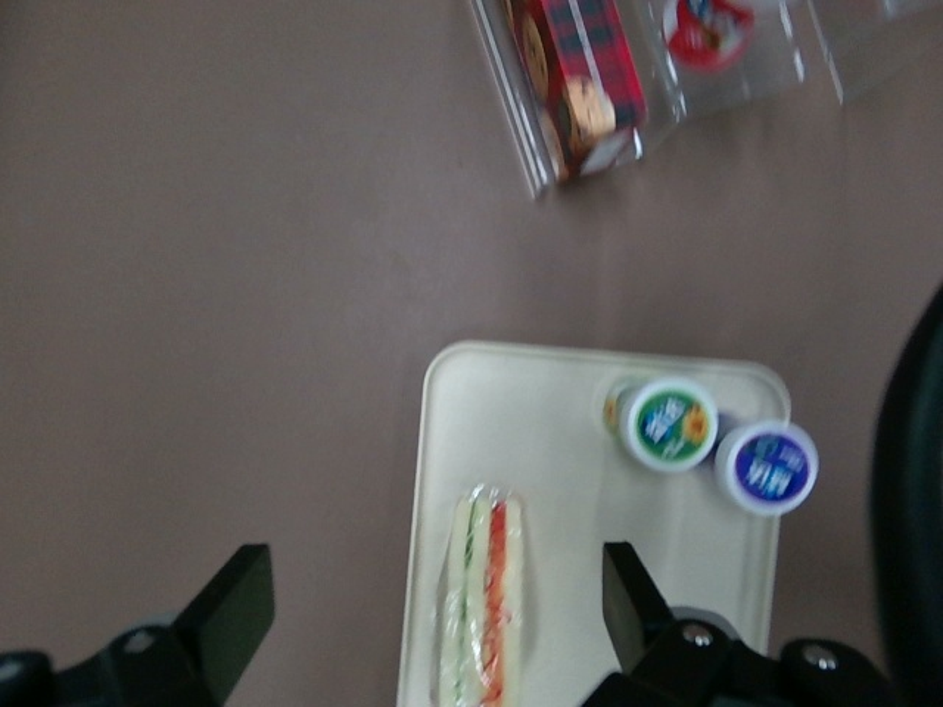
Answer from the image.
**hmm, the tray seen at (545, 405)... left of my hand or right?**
Right.

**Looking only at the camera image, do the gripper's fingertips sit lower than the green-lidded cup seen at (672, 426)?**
Yes.

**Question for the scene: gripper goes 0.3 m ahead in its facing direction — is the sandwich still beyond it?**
No.

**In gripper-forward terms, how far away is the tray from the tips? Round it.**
About 0.27 m.

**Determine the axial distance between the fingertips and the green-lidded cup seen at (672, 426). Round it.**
About 0.18 m.

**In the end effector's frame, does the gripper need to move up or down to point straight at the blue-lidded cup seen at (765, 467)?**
Down.

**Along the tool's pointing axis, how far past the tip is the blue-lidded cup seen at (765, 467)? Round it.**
About 0.18 m.

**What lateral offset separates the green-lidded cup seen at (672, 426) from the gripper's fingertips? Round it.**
Right: 0.13 m.

